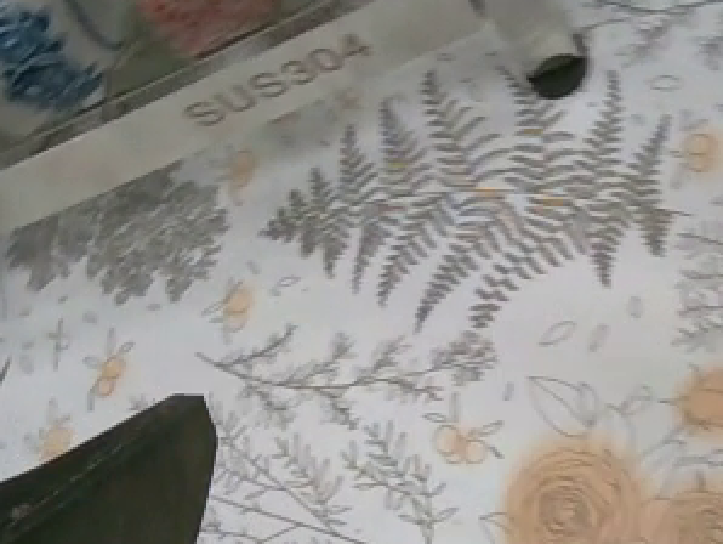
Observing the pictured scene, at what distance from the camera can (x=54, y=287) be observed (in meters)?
0.421

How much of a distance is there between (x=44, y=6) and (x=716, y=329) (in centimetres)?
23.7

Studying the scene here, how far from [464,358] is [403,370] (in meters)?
0.023

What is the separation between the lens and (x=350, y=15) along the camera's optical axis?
0.285 m

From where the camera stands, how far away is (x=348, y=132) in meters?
0.371

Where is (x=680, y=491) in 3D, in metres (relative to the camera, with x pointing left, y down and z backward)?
(-0.092, 0.063, -0.264)

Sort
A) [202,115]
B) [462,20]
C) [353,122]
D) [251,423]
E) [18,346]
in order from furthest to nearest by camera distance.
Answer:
[18,346], [353,122], [251,423], [202,115], [462,20]

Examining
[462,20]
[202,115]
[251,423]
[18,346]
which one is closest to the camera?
[462,20]

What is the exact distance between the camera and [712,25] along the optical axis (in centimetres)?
30.9

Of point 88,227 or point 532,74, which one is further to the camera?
point 88,227

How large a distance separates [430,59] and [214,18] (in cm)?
8.5

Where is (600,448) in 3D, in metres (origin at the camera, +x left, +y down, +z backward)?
(-0.072, 0.053, -0.280)

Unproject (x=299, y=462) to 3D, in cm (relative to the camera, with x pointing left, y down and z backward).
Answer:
(2.0, 6.6, -33.2)

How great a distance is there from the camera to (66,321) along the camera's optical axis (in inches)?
16.18

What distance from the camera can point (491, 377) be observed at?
0.306 metres

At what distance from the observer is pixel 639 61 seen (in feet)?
1.044

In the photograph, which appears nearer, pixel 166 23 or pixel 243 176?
pixel 166 23

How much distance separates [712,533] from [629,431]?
3.8 cm

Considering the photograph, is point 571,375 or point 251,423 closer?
point 571,375

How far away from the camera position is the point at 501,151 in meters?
0.333

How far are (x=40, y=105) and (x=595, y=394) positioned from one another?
0.707ft

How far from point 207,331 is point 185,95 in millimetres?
100

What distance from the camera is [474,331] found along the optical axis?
12.41 inches
